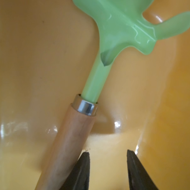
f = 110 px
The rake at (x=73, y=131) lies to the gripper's left.
